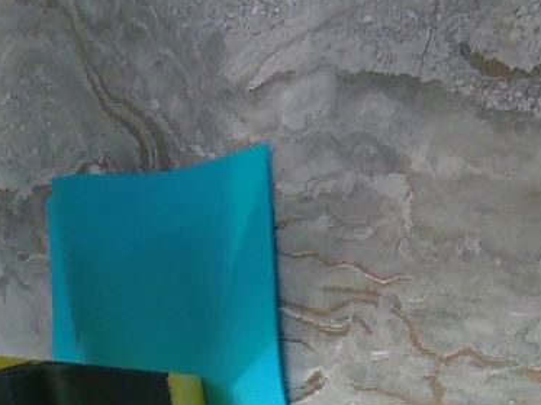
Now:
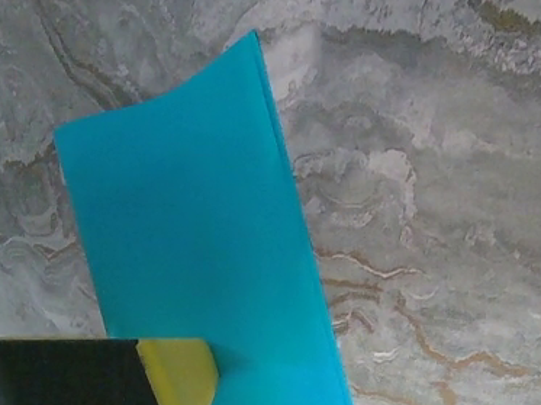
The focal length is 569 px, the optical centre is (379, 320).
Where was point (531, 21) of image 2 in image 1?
[511, 67]
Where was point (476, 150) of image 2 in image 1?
[465, 172]
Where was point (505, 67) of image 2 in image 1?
[489, 104]
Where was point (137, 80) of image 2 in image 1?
[167, 113]
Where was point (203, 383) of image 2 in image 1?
moved
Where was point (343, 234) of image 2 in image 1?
[347, 246]
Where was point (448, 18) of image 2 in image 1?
[443, 64]
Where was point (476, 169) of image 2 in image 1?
[464, 188]
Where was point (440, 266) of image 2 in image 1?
[432, 272]
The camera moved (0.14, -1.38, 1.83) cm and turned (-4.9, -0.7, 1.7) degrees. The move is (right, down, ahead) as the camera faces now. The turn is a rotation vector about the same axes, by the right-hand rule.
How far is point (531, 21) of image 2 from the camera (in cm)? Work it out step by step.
In image 1: (511, 67)
Lens distortion: small
Without the rotation = (511, 67) rotated by (4.9, 0.7, -1.7) degrees = (516, 1)
Shift in y = 1 - 21 = -20 px
Pixels from centre = 1 - 320 = -319 px
Depth = (focal length * move down - pixels from centre * move ahead) / shift = (569 * (-1.38) - (-319) * 1.83) / (-20) = (-785.22 - (-583.77)) / (-20) = -201.45 / (-20) = 10.1 cm
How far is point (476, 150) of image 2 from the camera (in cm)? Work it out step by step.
In image 1: (465, 172)
Lens distortion: small
Without the rotation = (465, 172) rotated by (4.9, 0.7, -1.7) degrees = (469, 116)
Shift in y = 116 - 150 = -34 px
Pixels from centre = 116 - 320 = -204 px
Depth = (focal length * move down - pixels from centre * move ahead) / shift = (569 * (-1.38) - (-204) * 1.83) / (-34) = (-785.22 - (-373.32)) / (-34) = -411.9 / (-34) = 12.1 cm
